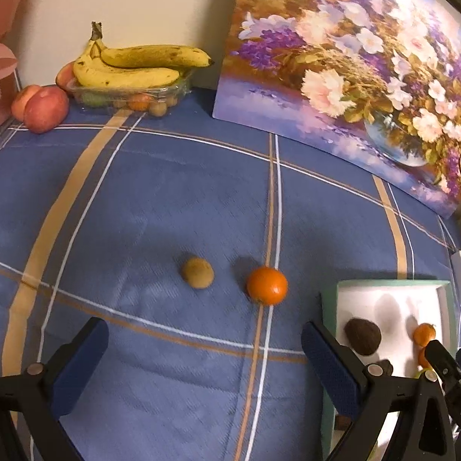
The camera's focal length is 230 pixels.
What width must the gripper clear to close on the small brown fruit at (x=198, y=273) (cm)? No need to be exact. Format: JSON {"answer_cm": 3}
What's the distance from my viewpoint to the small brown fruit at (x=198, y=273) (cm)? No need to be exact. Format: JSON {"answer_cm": 19}
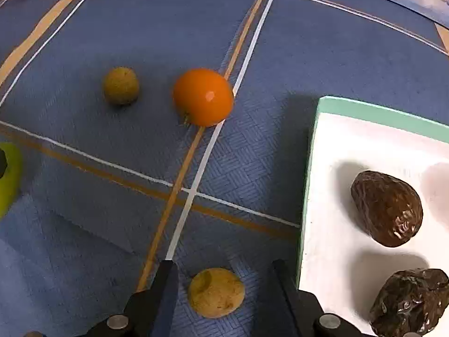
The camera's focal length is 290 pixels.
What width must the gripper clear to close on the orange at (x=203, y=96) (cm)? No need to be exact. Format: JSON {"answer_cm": 3}
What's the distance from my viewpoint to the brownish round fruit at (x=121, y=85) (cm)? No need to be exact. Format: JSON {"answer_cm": 17}
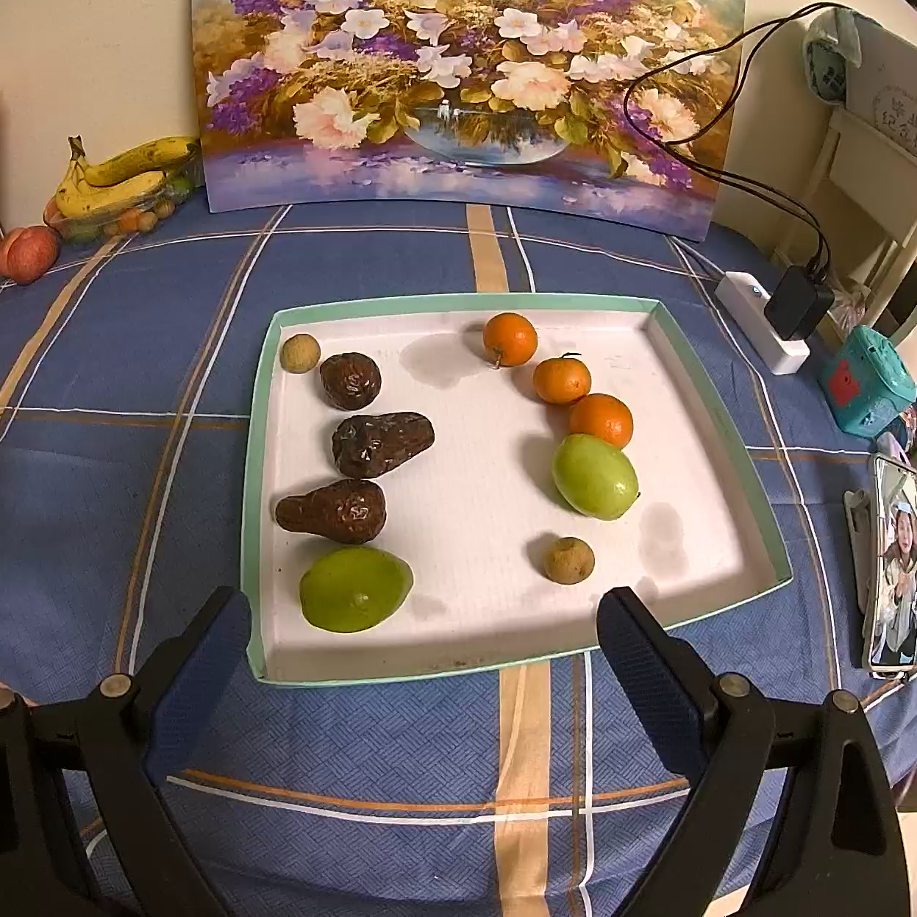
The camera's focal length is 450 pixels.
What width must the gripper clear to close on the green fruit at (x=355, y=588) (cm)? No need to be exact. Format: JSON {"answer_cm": 5}
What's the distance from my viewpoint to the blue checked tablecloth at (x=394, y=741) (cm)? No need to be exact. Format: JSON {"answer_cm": 18}
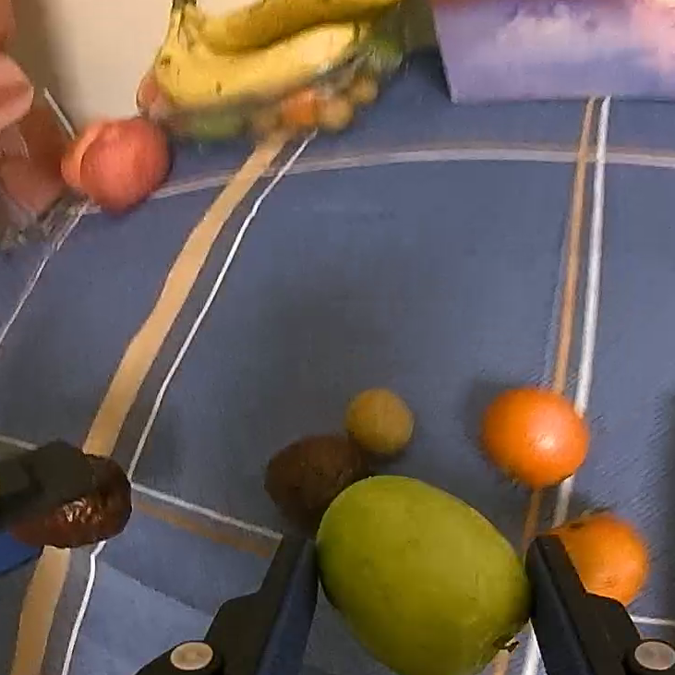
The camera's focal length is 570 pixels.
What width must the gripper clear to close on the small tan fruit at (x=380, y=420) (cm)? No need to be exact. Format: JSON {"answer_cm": 3}
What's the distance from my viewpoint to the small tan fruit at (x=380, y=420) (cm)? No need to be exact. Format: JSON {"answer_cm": 21}
